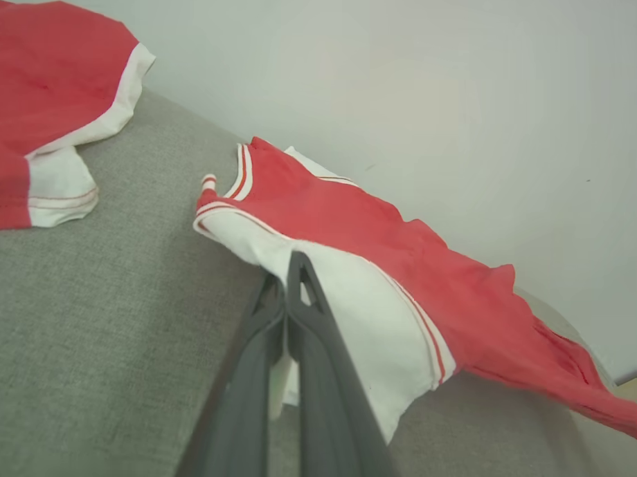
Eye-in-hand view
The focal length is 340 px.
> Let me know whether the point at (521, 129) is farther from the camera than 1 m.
no
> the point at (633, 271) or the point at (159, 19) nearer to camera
the point at (159, 19)
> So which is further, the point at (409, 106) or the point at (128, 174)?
the point at (409, 106)
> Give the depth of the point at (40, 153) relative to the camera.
about 0.169 m
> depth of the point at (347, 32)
about 0.479 m
